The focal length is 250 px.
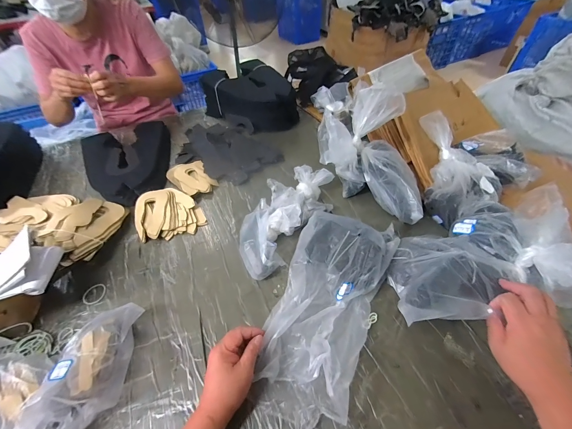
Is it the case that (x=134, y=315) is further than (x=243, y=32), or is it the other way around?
(x=243, y=32)

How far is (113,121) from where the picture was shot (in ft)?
3.162

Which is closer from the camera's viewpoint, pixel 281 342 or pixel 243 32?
pixel 281 342

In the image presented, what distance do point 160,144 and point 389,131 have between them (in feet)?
2.193

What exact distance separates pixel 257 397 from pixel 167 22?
7.863ft

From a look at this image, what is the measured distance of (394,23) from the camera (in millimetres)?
2158

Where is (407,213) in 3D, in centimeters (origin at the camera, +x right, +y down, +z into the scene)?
(25.0, -0.2, 52.3)

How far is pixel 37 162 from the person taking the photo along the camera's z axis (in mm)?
756

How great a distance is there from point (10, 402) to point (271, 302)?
0.380m

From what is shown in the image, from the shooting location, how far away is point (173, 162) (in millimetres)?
767

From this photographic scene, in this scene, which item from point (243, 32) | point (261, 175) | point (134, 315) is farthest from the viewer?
point (243, 32)

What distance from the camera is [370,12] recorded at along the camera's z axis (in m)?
2.187

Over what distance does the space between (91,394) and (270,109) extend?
2.497 feet

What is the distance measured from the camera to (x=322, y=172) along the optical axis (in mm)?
619

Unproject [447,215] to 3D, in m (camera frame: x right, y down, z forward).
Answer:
(0.346, 0.001, 0.545)

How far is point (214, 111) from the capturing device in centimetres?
91.5

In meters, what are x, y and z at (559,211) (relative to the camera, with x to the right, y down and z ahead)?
(0.441, -0.005, 0.411)

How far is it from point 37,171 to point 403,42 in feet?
8.911

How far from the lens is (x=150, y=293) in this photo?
19.98 inches

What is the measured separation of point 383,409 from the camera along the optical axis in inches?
14.29

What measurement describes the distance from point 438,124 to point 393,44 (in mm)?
2224

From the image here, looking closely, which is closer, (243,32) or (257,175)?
(257,175)

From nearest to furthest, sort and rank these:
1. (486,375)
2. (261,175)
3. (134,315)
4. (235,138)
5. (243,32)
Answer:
(486,375) → (134,315) → (261,175) → (235,138) → (243,32)
